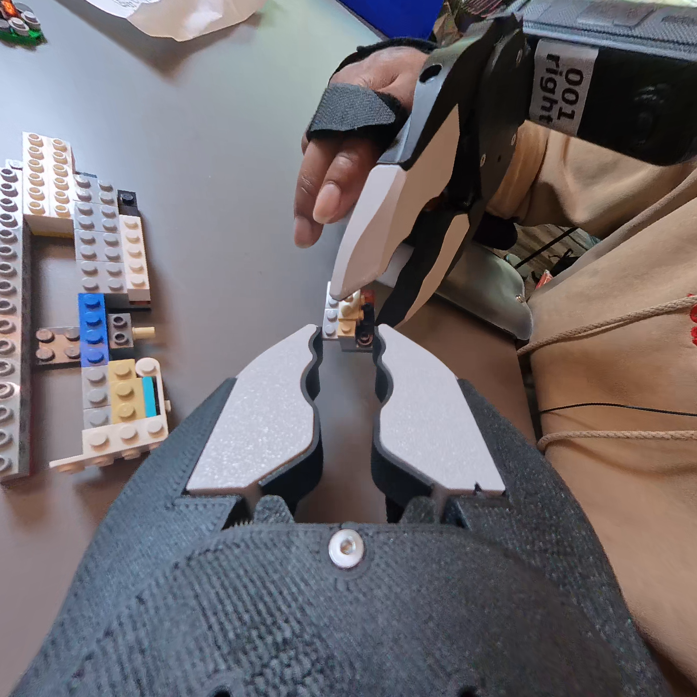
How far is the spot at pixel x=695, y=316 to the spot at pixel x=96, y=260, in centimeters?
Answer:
35.7 cm
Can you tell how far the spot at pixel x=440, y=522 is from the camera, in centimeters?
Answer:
6.6 cm
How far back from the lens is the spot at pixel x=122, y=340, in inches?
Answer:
4.7 in
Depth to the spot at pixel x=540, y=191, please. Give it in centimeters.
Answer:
32.0 cm
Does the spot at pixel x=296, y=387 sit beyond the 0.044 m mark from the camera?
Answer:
yes
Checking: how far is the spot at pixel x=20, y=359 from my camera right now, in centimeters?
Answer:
10.3 cm
